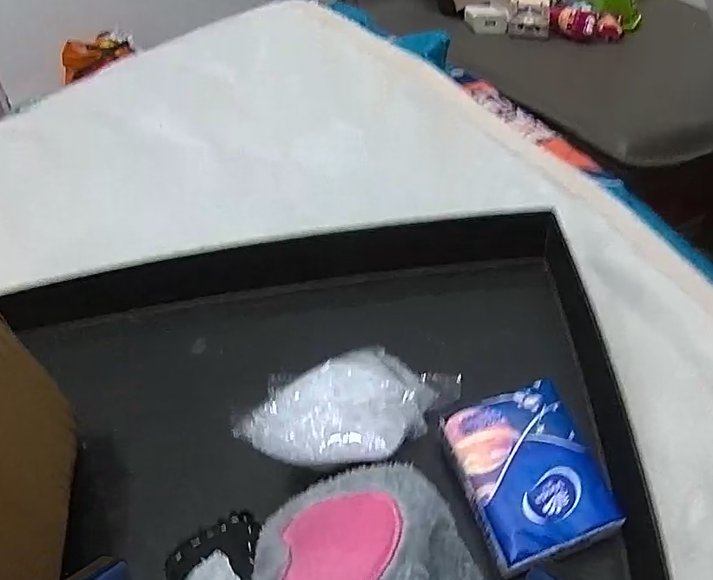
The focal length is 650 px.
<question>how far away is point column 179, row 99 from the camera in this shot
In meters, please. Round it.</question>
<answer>0.53 m</answer>
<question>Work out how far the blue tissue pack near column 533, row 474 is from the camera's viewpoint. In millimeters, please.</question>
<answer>228 mm</answer>
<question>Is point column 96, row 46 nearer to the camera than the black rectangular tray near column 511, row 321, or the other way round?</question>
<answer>the black rectangular tray near column 511, row 321</answer>
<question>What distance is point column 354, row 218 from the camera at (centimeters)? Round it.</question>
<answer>38 cm</answer>
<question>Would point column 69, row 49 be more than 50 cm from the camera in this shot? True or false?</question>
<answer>true</answer>
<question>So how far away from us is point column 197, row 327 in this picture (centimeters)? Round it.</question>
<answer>33 cm</answer>
